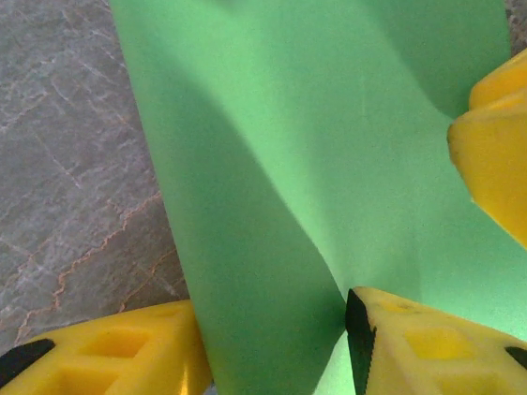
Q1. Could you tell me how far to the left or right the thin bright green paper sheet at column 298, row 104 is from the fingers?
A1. It comes to 0.6 centimeters to the right.

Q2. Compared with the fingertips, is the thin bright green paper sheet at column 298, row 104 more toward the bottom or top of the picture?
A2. The thin bright green paper sheet at column 298, row 104 is closer to the top edge than the fingertips.

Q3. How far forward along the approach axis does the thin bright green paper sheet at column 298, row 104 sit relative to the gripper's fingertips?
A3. Something like 1.4 centimeters.

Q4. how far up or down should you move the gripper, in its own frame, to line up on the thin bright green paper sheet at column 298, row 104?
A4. About 4.9 centimeters up.

